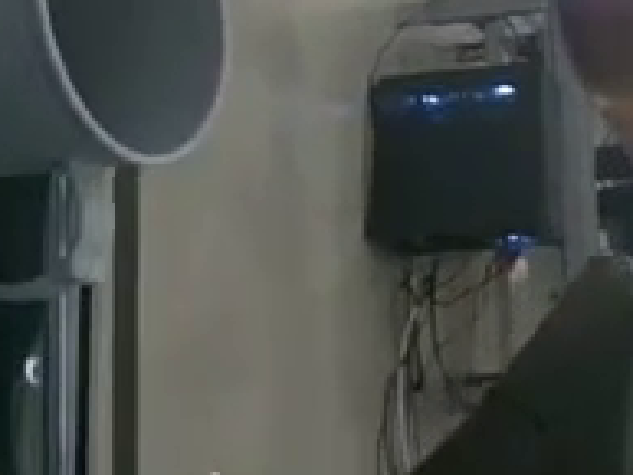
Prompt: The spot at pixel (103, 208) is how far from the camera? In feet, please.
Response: 1.0 feet

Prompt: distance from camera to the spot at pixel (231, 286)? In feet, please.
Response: 7.5 feet

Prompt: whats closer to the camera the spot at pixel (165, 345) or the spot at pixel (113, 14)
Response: the spot at pixel (113, 14)

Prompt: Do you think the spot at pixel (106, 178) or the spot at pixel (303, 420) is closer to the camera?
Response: the spot at pixel (106, 178)

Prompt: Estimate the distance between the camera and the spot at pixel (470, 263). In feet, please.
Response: 10.7 feet

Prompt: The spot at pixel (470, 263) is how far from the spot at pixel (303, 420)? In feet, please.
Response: 2.9 feet

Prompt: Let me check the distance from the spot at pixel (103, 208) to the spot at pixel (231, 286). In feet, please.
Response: 6.5 feet

